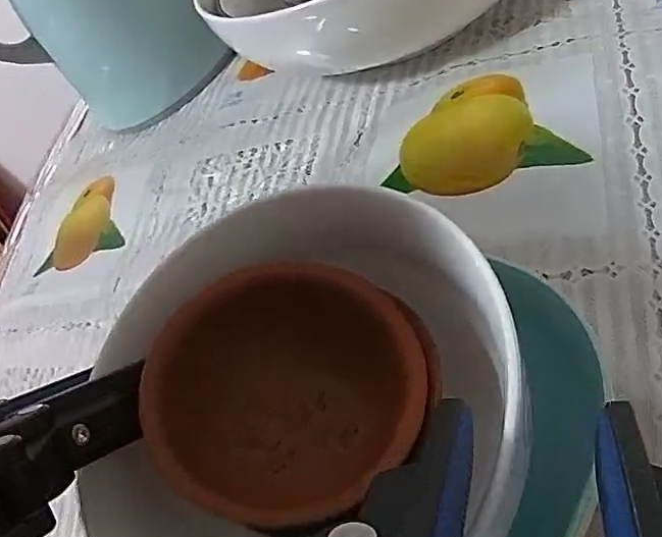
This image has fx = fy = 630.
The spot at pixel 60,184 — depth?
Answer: Roughly 42.2 cm.
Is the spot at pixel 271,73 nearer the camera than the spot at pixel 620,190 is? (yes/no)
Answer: No
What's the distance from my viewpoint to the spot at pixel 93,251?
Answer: About 35.0 cm from the camera.
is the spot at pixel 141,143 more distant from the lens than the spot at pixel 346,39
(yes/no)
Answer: Yes
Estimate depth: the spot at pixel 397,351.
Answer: I'd estimate 15.3 cm.
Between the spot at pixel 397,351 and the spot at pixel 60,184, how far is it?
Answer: Straight line: 35.2 cm.
